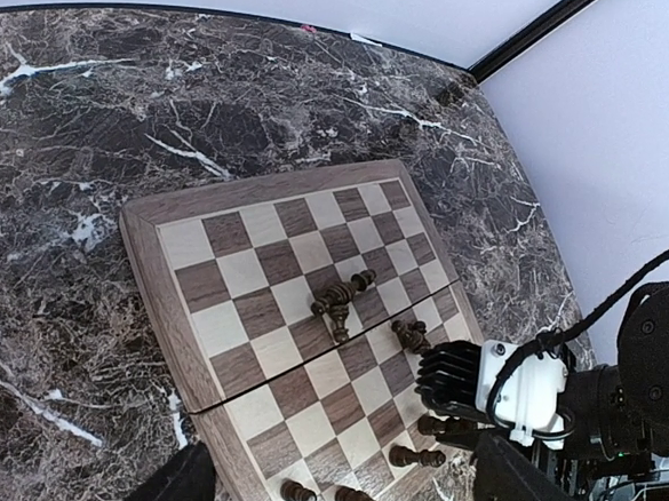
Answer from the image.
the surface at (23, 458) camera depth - 16 centimetres.
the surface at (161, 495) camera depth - 7 centimetres.
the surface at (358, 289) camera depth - 31 centimetres.
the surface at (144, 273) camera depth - 23 centimetres.
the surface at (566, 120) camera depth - 65 centimetres.
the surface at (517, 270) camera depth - 53 centimetres.
